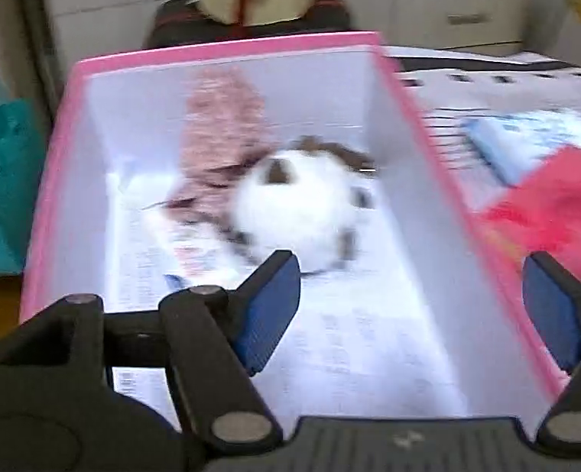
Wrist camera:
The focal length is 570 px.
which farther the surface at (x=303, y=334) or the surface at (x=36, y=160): the surface at (x=36, y=160)
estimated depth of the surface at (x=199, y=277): 34.2 cm
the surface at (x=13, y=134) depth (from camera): 97.3 cm
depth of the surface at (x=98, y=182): 37.3 cm
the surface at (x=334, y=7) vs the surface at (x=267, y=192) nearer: the surface at (x=267, y=192)
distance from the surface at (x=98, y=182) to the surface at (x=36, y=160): 76.8 cm
